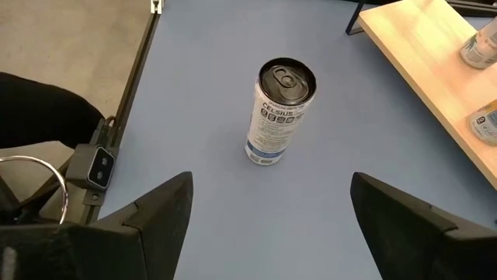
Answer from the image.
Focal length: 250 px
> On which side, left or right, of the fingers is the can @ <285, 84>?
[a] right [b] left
a
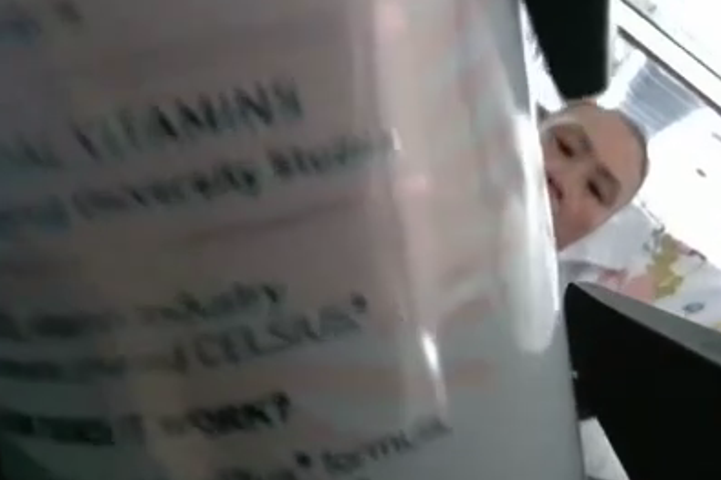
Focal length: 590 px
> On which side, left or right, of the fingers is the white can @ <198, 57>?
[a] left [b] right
a
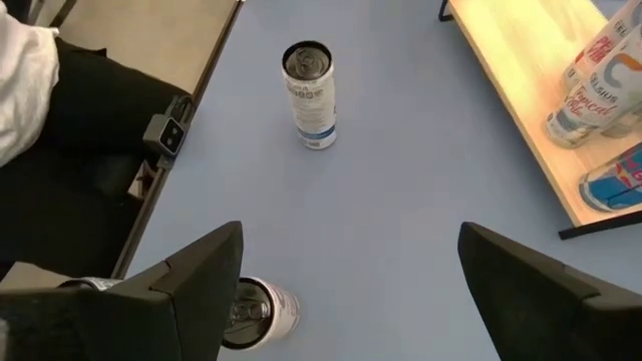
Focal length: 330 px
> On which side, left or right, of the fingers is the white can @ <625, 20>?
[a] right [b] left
a
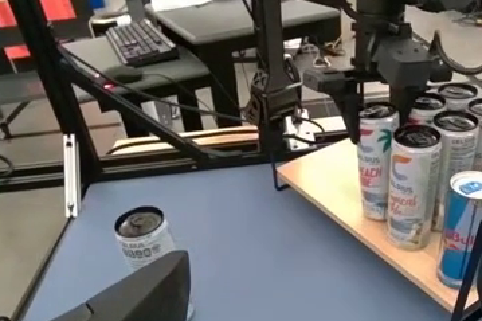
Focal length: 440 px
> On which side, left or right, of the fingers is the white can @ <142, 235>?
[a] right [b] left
b
